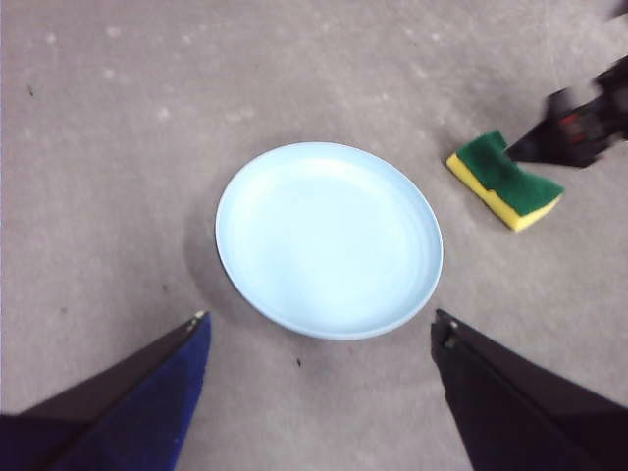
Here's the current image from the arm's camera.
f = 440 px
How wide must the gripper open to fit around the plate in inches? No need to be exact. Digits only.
8
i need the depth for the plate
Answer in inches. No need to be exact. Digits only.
16
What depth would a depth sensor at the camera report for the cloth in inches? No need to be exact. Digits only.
18
